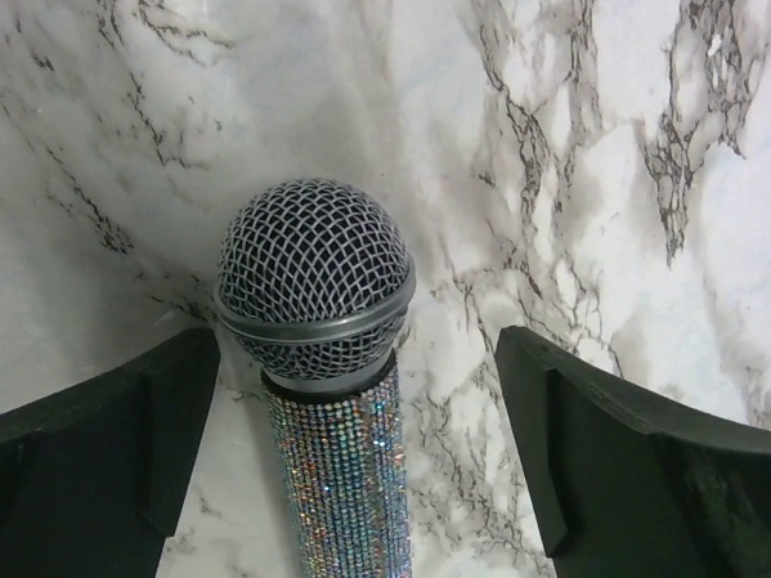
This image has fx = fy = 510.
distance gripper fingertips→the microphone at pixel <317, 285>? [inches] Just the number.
1.7
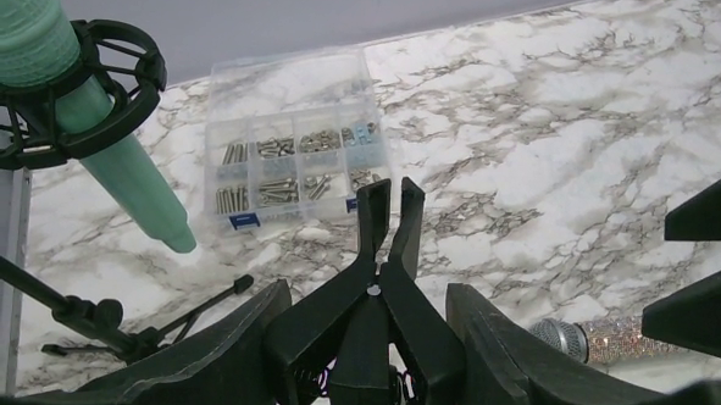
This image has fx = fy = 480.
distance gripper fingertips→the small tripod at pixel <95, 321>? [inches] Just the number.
10.0
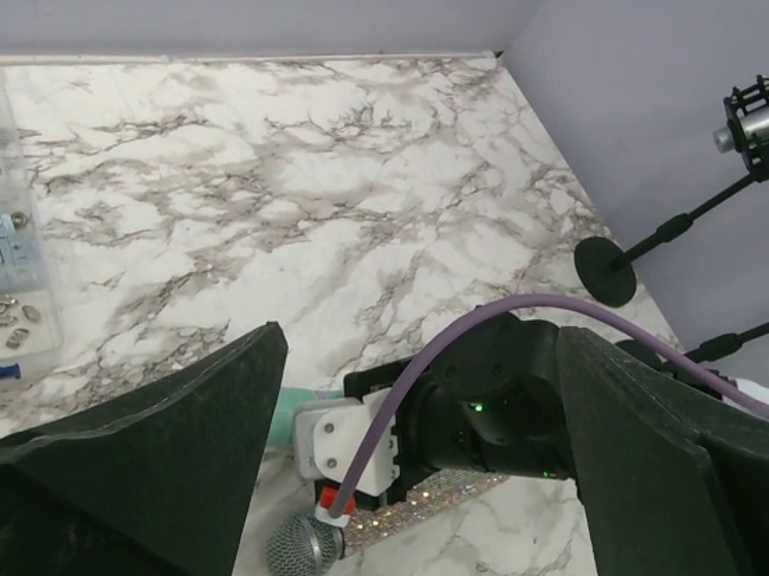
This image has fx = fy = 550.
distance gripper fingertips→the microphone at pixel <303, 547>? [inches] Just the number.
11.8
